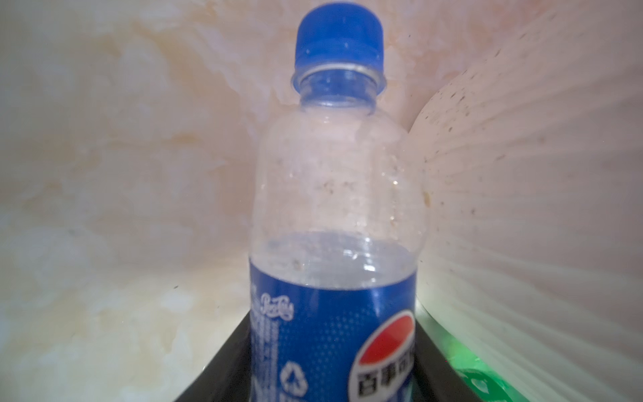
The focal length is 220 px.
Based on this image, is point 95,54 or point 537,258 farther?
point 95,54

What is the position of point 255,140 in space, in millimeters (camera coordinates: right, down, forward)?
(-44, -29, 141)

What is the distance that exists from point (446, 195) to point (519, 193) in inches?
1.42

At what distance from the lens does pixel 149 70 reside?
0.413ft

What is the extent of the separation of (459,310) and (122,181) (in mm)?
194

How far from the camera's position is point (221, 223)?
134 mm

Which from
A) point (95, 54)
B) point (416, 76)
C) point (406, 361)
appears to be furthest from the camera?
point (416, 76)

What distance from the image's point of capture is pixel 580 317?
0.068 metres

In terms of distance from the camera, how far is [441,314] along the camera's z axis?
0.477ft

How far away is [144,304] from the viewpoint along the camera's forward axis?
12.2 centimetres

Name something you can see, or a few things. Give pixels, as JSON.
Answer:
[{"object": "clear plastic bottle", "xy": [334, 195]}]

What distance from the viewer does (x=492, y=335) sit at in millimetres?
105

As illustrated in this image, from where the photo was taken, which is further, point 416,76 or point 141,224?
point 416,76

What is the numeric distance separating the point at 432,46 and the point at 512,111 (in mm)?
117

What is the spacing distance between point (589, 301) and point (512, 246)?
0.024 metres

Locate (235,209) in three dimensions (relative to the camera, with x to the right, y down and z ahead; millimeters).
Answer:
(-54, 10, 137)

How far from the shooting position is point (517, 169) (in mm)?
86

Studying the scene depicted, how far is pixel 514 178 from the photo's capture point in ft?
0.285
